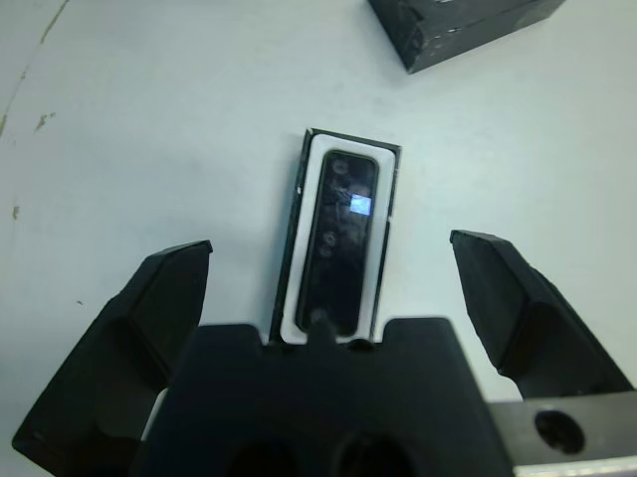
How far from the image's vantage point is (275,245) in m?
0.158

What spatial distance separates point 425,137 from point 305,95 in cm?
7.3

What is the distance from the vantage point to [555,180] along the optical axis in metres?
0.179

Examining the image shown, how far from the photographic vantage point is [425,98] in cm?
17.4

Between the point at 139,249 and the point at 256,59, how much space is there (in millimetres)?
122

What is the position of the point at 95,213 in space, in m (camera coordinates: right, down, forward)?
(-0.120, -0.021, 0.150)

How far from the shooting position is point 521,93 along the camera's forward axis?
7.11 inches

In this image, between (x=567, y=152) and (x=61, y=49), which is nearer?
(x=61, y=49)

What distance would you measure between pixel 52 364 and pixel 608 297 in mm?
312

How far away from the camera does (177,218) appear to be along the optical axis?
15.4 cm

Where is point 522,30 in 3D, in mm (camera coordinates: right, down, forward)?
(123, -144, 184)

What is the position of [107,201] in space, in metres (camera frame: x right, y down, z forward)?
(-0.114, -0.028, 0.151)

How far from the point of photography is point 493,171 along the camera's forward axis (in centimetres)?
17.5

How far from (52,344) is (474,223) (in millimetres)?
232

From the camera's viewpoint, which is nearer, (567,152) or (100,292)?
(100,292)

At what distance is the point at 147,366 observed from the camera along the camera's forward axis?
0.252 ft

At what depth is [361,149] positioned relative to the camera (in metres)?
0.145

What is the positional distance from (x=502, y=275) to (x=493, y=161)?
0.393ft

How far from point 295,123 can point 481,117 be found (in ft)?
0.365

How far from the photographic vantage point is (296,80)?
6.53 inches
